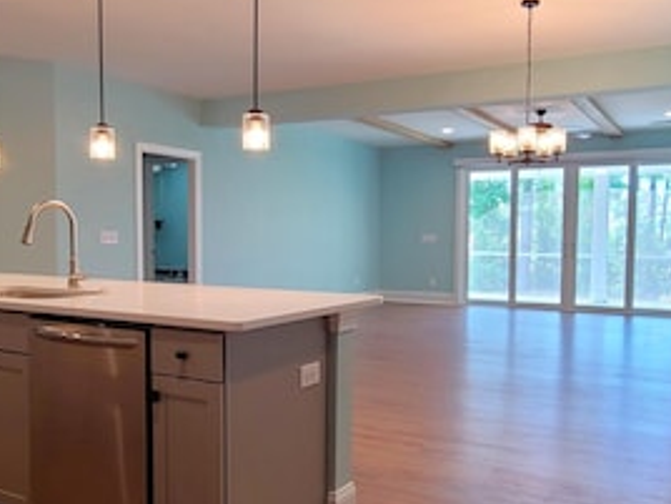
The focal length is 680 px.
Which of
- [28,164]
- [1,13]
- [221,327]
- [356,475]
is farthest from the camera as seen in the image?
[28,164]

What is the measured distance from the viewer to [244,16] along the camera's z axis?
14.6ft

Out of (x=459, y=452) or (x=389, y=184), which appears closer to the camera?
(x=459, y=452)

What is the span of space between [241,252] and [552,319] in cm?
397

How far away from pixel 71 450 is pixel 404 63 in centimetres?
420

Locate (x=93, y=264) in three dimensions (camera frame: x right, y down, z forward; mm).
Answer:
(-2130, 120, 6073)

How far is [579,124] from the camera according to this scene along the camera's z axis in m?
8.20

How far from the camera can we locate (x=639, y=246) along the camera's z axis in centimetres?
909

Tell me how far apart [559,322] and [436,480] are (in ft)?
18.9

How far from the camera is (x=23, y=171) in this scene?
5601 millimetres

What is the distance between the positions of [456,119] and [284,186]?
2.27 metres

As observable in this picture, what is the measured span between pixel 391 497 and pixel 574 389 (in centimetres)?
244

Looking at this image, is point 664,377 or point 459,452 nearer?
point 459,452

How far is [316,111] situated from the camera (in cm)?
649

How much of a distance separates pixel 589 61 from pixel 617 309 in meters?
4.98

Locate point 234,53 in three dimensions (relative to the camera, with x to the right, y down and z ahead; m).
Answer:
(-0.78, -1.51, 5.35)

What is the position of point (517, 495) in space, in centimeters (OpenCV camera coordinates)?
(78, 104, 287)

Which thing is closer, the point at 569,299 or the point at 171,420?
the point at 171,420

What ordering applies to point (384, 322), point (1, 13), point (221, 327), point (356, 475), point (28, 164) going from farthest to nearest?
1. point (384, 322)
2. point (28, 164)
3. point (1, 13)
4. point (356, 475)
5. point (221, 327)

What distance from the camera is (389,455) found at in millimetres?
3394

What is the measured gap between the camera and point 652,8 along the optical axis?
4153 millimetres

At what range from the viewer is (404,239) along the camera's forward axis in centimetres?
1084

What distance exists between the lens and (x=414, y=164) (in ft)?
35.2
